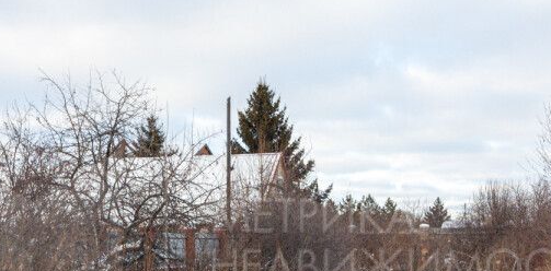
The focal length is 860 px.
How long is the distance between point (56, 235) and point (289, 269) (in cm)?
742

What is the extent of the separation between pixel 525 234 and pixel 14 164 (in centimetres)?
2103

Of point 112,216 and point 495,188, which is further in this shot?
point 495,188

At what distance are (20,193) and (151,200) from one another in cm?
502

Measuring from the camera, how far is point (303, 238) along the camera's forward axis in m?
16.1

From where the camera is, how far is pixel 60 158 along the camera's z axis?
11147 millimetres

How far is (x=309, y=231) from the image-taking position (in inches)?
639

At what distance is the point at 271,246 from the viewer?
15.8 metres

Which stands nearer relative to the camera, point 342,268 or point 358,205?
point 342,268

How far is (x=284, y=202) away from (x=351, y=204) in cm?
730

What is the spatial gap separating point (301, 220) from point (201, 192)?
2335 mm

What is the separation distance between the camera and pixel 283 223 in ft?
52.1

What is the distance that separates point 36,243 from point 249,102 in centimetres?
2796

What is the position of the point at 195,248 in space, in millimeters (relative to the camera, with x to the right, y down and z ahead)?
(-1388, 1964, 14976)

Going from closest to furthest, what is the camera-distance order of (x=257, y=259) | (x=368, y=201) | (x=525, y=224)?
(x=257, y=259) → (x=525, y=224) → (x=368, y=201)

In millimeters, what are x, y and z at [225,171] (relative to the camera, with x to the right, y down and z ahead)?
(-1102, 775, 18832)

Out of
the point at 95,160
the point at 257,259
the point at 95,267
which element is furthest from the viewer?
the point at 257,259

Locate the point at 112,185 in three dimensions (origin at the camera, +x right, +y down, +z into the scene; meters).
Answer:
(-2.53, 0.77, 13.36)

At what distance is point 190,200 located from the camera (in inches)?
566

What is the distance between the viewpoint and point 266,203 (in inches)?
629

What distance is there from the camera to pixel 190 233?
14.8m

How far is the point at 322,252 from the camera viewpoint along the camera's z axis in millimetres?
16466

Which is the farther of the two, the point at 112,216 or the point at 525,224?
the point at 525,224
